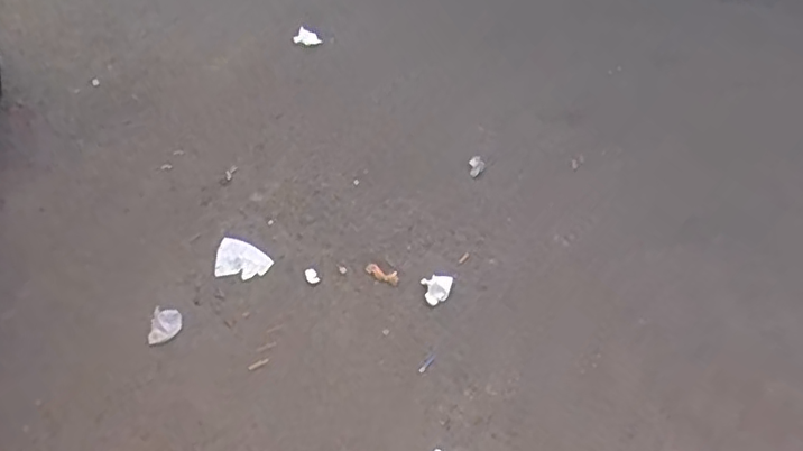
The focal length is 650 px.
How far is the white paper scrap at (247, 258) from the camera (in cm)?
151.2
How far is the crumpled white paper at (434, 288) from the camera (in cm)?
148.6
